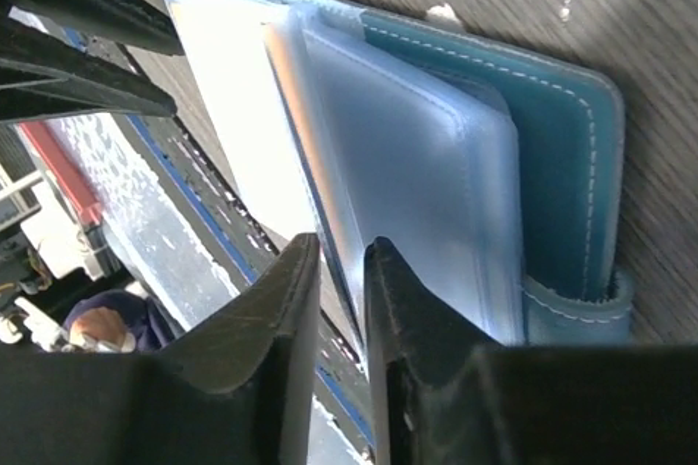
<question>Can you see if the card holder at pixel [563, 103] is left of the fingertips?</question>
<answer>no</answer>
